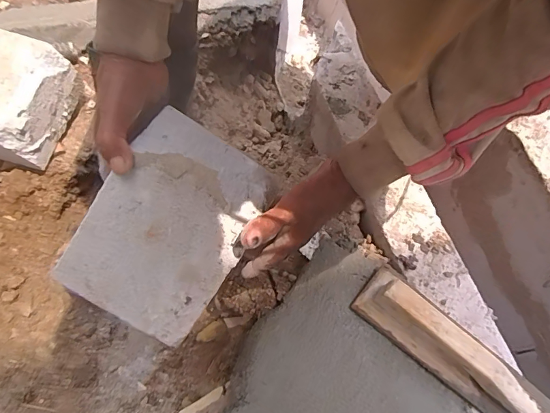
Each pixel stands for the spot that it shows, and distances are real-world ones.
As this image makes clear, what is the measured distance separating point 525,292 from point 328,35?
977 millimetres

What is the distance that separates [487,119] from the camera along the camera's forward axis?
33.2cm

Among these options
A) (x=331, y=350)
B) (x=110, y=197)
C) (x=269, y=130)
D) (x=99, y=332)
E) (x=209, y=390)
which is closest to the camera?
(x=110, y=197)

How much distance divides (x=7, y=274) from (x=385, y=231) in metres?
0.582

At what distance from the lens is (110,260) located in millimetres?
368

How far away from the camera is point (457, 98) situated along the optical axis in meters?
0.334

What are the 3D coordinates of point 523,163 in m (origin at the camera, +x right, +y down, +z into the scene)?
(0.428, -0.072, 0.685)

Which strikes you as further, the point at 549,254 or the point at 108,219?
the point at 549,254

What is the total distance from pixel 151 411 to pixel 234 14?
0.728 meters

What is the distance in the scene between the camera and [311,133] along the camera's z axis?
2.644 ft

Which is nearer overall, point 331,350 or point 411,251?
point 331,350

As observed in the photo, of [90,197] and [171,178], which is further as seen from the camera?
[90,197]

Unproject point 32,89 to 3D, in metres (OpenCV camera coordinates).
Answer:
(-0.341, -0.163, 0.562)

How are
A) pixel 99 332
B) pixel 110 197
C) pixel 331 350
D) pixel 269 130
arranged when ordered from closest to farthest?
1. pixel 110 197
2. pixel 331 350
3. pixel 99 332
4. pixel 269 130

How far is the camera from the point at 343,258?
57.5cm

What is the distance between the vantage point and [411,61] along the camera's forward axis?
1.897ft

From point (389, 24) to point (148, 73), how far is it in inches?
13.89

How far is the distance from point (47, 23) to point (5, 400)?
64.7cm

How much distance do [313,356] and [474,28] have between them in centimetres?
40.2

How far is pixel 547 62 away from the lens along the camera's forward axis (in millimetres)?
296

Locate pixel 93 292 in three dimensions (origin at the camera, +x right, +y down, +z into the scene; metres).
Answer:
(-0.173, 0.083, 0.371)

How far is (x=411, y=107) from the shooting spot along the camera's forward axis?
35.7cm

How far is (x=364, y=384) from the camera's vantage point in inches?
19.44
